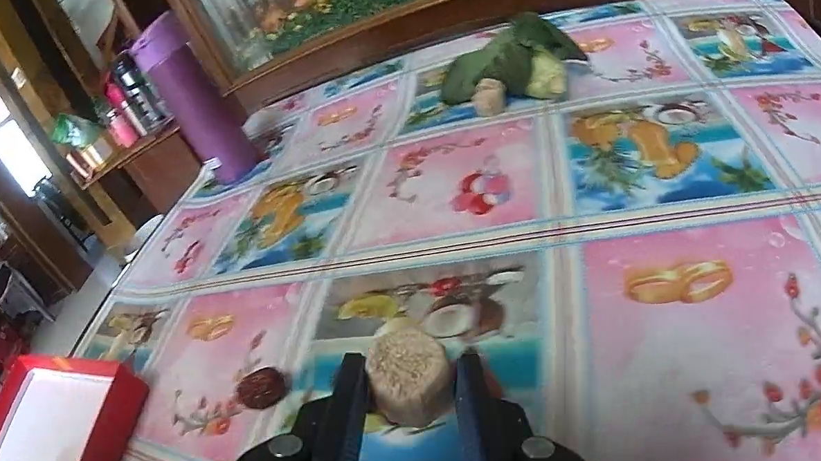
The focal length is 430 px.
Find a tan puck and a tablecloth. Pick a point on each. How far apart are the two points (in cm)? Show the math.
Tan puck: at (408, 379), depth ≈ 11.7 cm
Tablecloth: at (723, 359), depth ≈ 12.9 cm
Offset in the image plane ≈ 12.3 cm
Depth offset = 12.9 − 11.7 = 1.2 cm
Straight-line distance = √(offset in the image plane² + depth offset²) = √(12.3² + 1.2²) = 12.4 cm
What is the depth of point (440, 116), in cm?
37.1
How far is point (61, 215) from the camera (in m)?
3.166
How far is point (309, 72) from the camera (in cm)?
125.0
